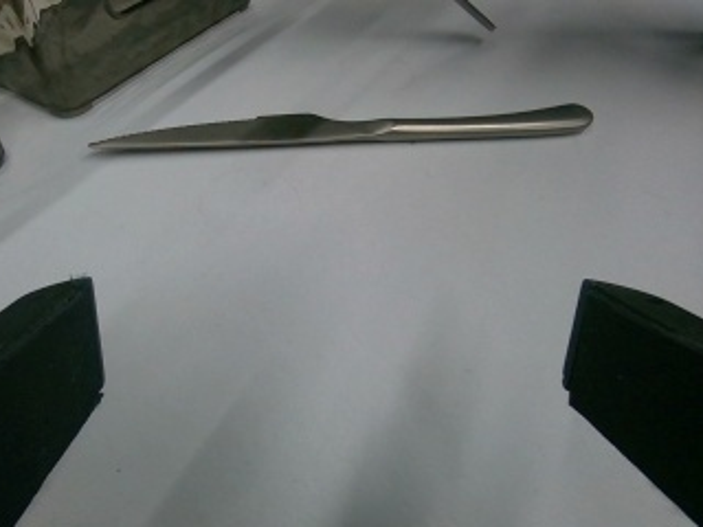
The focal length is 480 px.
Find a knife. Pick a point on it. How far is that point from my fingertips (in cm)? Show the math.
Where the fingertips would meet: pixel (330, 295), depth ~ 11.4 cm
Knife: pixel (295, 128), depth ~ 21.5 cm
Ahead = object depth - fingertip depth = 21.5 - 11.4 = 10.1 cm
Right of the fingertips ~ -0.7 cm
Down from the fingertips ~ -6.8 cm
Total distance = sqrt(ahead**2 + right**2 + down**2) = sqrt(10.1**2 + (-0.7)**2 + (-6.8)**2) = 12.2 cm
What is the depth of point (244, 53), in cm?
25.6
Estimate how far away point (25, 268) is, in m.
0.16
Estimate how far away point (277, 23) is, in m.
0.28
